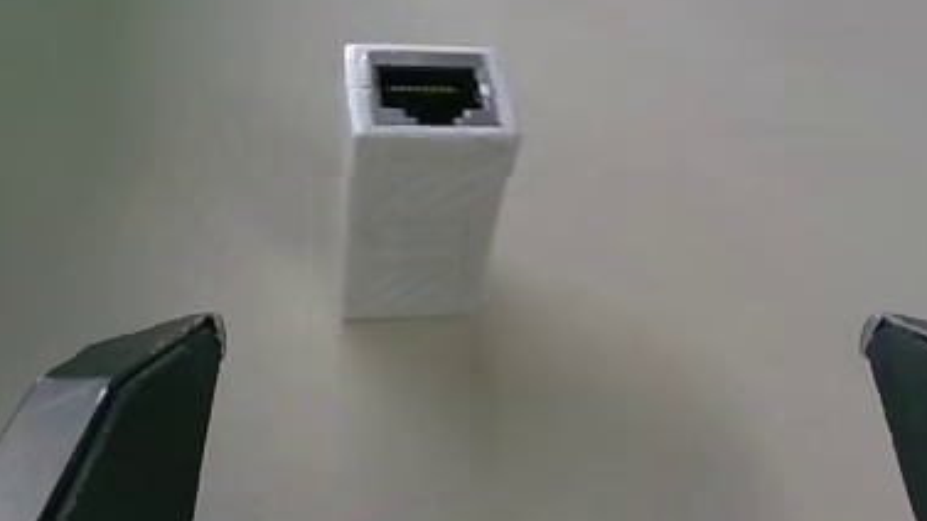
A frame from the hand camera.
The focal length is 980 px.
### How long is the coupler at (429,180) in actual size? (Unit: centimetres) No need to be exact.
4 cm

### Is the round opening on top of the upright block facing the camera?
The opening on top of the block isn't round; it is roughly rectangular with a stepped edge.

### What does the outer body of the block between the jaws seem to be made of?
It seems to be made of plastic, possibly 3D printed.

### What gripper opening do I need for the coupler at (429,180)? (Unit: centimetres) No need to be exact.
2 cm

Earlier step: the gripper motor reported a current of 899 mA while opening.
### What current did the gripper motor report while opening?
The gripper motor reported 899 mA while opening.

### Looking at this photo, what's the depth of the coupler at (429,180)? (Unit: centimetres) No need to be exact.
12 cm

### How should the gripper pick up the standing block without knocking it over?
Centre the jaws around its sides and close them slowly and evenly, since it is standing upright and could tip.

